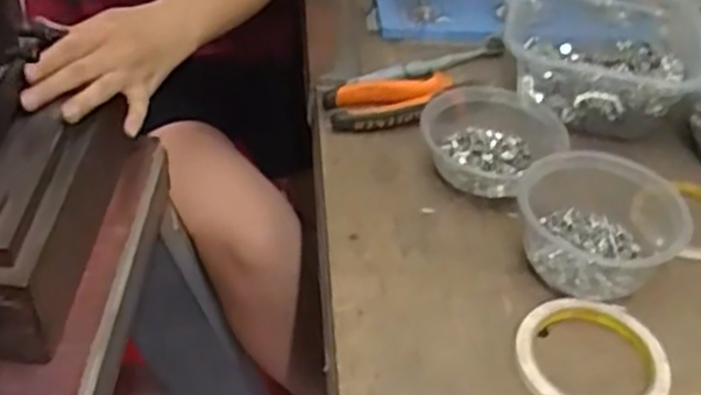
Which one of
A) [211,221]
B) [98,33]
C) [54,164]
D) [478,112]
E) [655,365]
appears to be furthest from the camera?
[211,221]

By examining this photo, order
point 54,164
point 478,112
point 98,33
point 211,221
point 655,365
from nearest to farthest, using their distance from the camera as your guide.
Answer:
1. point 655,365
2. point 54,164
3. point 98,33
4. point 478,112
5. point 211,221

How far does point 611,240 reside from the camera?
0.566 metres

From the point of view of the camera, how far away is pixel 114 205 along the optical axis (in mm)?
615

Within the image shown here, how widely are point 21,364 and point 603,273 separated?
39.5cm

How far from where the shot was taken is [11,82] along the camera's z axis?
56.5 centimetres

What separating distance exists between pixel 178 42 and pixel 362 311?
28.9cm

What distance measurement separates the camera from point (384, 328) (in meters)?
0.513

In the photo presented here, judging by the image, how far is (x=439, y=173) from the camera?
0.614 metres

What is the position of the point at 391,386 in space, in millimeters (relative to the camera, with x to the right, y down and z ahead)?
(25, 116, 479)

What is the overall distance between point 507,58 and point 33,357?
496 millimetres

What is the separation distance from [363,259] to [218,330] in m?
0.337

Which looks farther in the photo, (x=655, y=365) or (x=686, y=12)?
(x=686, y=12)

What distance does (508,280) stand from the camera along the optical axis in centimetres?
55.7

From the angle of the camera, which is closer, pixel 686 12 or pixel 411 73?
pixel 411 73

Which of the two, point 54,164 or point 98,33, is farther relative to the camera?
point 98,33

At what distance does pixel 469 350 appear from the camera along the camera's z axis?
50.4 cm

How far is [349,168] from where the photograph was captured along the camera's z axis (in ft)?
2.101

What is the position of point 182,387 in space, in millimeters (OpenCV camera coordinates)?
(-206, 232, 963)

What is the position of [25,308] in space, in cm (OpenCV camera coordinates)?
(-20.0, 6.8, 49.0)

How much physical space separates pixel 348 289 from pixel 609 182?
0.214 m

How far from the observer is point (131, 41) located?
62.5 centimetres

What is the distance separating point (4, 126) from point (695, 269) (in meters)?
0.513
